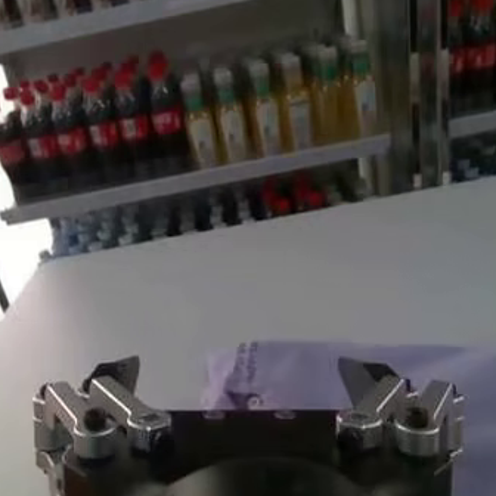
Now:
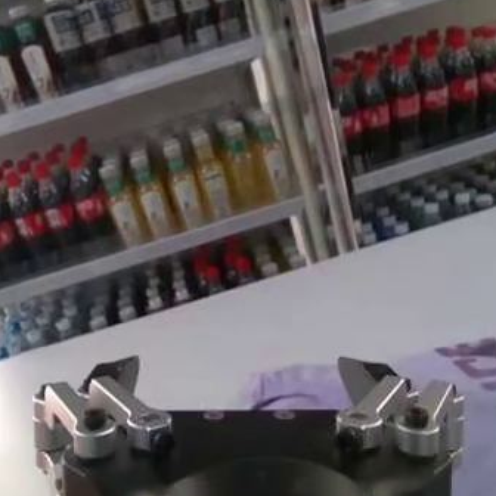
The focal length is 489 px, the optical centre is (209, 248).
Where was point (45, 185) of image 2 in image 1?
[123, 93]
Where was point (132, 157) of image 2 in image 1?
[216, 73]
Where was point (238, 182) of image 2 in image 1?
[322, 112]
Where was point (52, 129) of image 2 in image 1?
[127, 39]
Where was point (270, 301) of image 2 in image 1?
[396, 218]
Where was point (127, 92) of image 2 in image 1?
[222, 0]
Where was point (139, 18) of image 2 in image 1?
out of view
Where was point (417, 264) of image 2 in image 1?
out of view
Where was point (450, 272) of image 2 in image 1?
out of view
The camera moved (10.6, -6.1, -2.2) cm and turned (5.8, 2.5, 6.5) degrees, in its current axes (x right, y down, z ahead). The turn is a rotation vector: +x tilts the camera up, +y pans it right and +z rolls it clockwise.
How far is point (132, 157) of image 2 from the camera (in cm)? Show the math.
In image 1: (216, 73)
Lens distortion: small
Corrected for the turn = (216, 73) rotated by (-5.8, -2.5, -6.5) degrees = (178, 128)
Shift in x = 178 - 132 = 46 px
Pixels from centre = 178 - 209 = -31 px
Depth = (focal length * move right - pixels from centre * move ahead) / shift = (489 * 10.6 - (-31) * (-2.2)) / 46 = (5183.4 - 68.2) / 46 = 5115.2 / 46 = 111.2 cm
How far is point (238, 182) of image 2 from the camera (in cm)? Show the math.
In image 1: (322, 112)
Lens distortion: small
Corrected for the turn = (322, 112) rotated by (-5.8, -2.5, -6.5) degrees = (285, 155)
Shift in x = 285 - 238 = 47 px
Pixels from centre = 285 - 209 = 76 px
Depth = (focal length * move right - pixels from centre * move ahead) / shift = (489 * 10.6 - 76 * (-2.2)) / 47 = (5183.4 - (-167.2)) / 47 = 5350.6 / 47 = 113.8 cm
